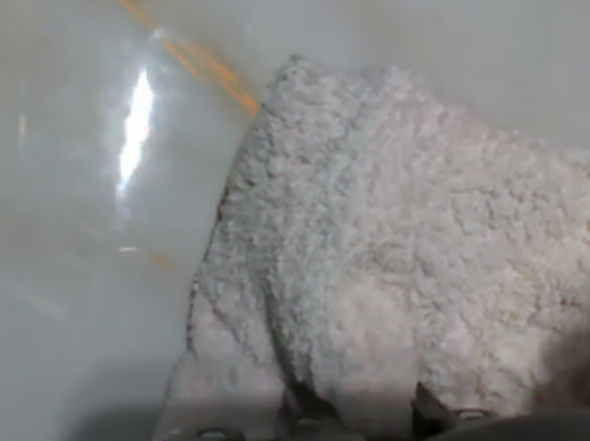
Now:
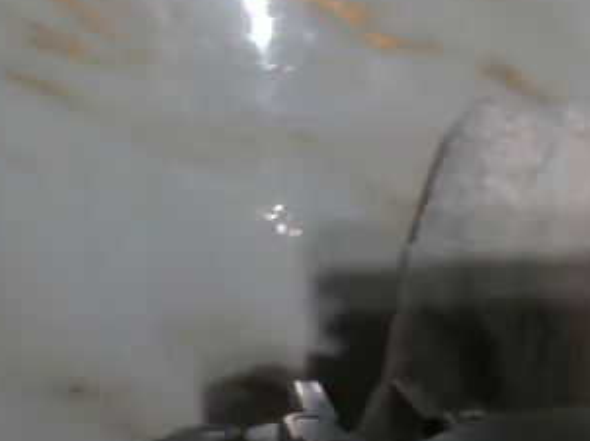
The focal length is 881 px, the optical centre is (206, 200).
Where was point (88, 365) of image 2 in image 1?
out of view
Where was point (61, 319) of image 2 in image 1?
out of view
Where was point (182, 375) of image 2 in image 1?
out of view
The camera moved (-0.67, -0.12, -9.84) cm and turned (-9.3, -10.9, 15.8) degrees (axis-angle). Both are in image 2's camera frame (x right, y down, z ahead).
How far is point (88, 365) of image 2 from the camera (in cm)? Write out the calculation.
In image 1: out of view, so can't triangulate
Depth ≈ 35.7 cm
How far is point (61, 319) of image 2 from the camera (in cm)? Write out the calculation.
In image 1: out of view, so can't triangulate
Depth ≈ 35.5 cm
